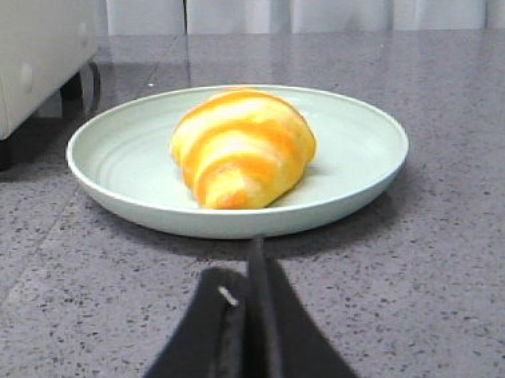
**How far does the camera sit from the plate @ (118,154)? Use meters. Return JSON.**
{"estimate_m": 0.419}

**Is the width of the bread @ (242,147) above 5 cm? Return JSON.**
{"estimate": true}

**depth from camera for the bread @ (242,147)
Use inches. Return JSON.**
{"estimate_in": 13.5}

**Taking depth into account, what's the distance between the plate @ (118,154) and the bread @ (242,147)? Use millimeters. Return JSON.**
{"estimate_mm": 109}

